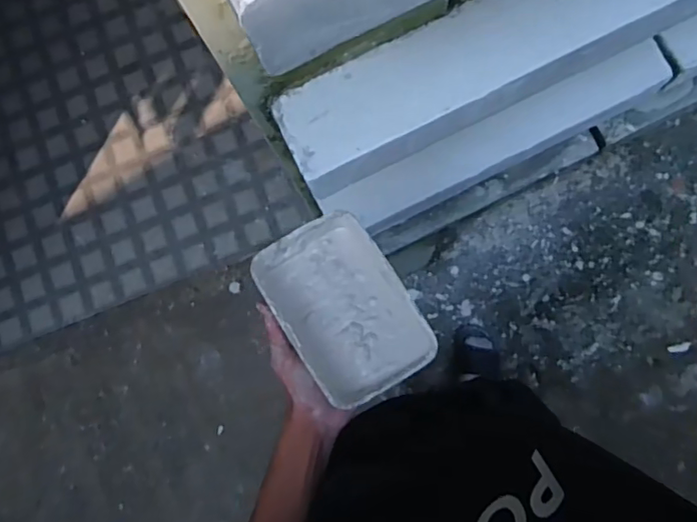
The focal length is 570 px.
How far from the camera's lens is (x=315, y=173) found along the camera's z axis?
53.5 centimetres

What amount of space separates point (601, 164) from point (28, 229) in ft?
5.594

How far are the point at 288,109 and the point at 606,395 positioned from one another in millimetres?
1331

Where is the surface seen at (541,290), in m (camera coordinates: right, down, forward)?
(0.530, 0.081, 1.575)

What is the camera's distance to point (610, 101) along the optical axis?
0.806 meters

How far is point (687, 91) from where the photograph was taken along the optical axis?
3.549 feet

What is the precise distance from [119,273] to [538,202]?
1.232m

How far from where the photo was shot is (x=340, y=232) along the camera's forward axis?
569 mm

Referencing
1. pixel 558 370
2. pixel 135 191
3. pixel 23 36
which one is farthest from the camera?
pixel 23 36

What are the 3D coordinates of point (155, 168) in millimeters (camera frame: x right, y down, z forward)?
(-593, -285, 1762)

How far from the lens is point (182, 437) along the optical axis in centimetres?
161.5

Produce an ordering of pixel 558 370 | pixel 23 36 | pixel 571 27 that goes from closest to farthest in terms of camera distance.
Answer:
pixel 571 27 → pixel 558 370 → pixel 23 36

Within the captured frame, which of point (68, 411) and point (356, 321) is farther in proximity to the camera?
point (68, 411)

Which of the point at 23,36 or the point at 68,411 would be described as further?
the point at 23,36

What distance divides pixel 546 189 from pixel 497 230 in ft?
0.601

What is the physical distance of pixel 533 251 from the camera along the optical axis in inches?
62.33

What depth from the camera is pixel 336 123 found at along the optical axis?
53.9 centimetres

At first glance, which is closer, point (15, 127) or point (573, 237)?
point (573, 237)

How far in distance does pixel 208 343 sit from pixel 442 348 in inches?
26.46

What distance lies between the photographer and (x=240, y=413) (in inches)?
64.55

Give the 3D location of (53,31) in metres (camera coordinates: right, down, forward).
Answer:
(-0.964, -0.752, 1.872)

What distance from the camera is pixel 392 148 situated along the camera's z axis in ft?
1.927

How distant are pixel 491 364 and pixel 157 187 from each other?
110.0cm
